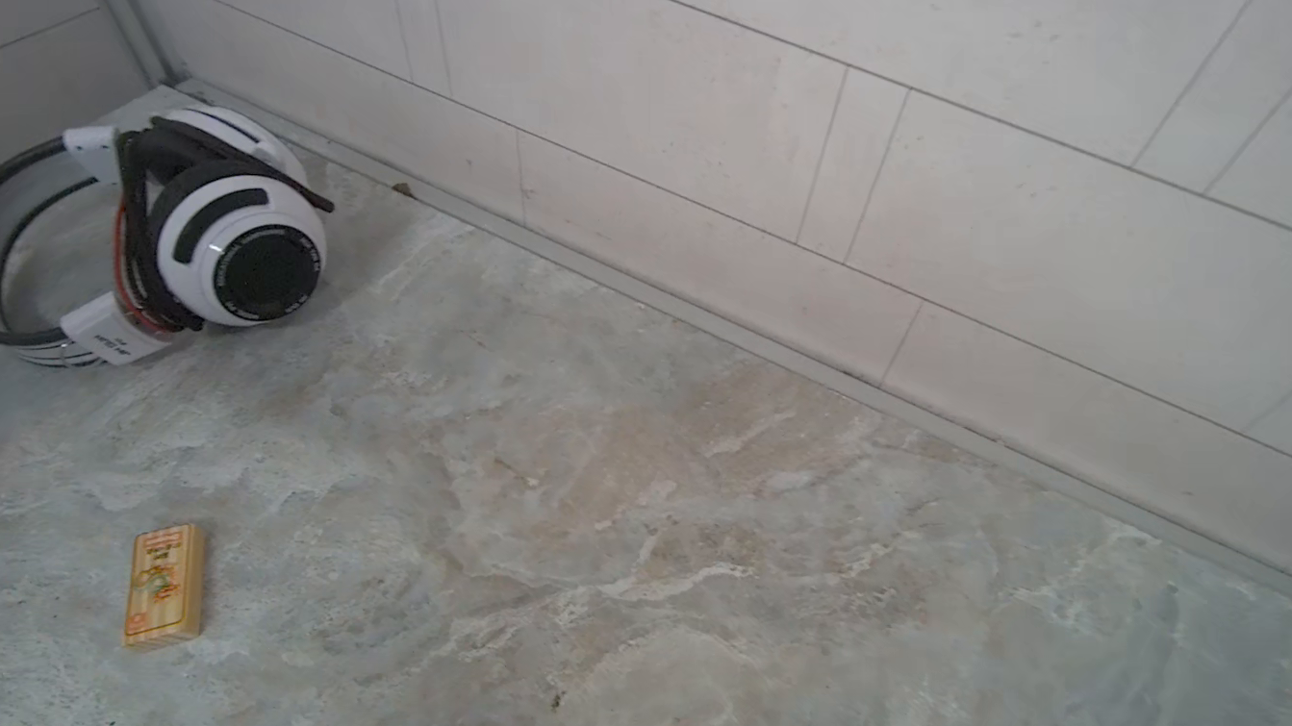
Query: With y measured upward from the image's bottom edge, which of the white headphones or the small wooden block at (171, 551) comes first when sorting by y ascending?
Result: The small wooden block
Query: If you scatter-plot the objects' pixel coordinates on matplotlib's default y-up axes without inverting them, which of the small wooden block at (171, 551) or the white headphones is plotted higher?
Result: The small wooden block
